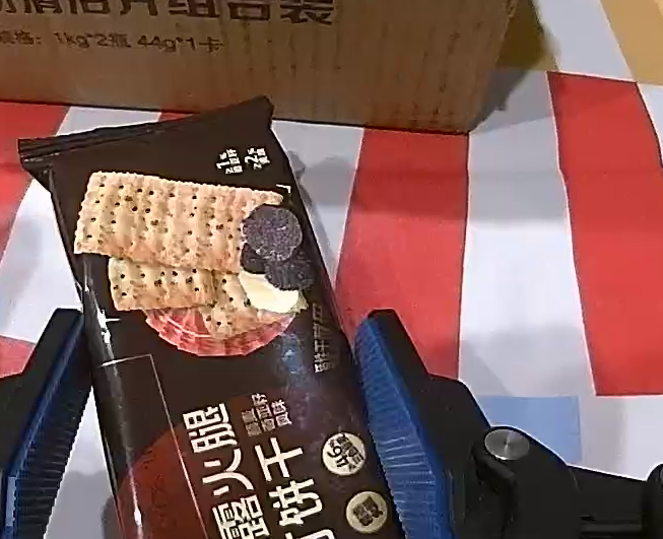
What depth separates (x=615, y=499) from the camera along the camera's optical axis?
8.2 centimetres

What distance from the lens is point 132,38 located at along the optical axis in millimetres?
162

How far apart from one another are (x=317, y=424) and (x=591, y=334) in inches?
3.75

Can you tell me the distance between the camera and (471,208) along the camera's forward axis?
186 mm

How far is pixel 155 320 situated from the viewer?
0.375 ft

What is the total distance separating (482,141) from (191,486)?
0.142 meters

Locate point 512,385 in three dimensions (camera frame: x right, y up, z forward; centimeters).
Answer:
(4.9, -3.2, 16.3)

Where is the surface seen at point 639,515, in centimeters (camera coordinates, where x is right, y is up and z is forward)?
(4.6, -3.7, 7.9)

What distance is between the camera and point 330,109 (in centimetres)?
18.8

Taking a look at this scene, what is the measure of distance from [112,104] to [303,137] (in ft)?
0.213

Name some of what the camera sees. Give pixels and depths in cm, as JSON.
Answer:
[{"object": "black cracker pack", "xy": [215, 368], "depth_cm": 11.3}]

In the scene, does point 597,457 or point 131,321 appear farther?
point 597,457

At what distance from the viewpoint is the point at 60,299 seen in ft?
0.549

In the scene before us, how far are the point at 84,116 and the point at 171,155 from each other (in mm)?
84

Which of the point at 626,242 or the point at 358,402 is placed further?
the point at 626,242

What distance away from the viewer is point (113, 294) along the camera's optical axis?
0.374 feet

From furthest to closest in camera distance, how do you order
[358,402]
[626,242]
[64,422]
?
[626,242], [358,402], [64,422]

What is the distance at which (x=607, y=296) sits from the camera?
17.4 cm
